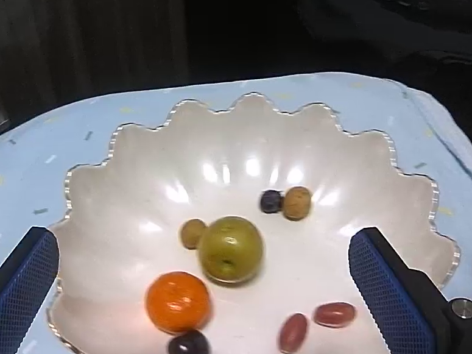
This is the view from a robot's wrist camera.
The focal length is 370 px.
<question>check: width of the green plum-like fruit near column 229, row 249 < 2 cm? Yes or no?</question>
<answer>no</answer>
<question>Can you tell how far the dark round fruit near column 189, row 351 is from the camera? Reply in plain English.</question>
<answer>About 20.4 cm.</answer>
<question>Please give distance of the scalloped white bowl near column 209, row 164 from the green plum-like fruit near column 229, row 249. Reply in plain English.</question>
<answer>I get 10.7 cm.</answer>
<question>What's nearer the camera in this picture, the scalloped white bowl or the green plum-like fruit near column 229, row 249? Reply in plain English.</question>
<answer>That would be the green plum-like fruit.</answer>
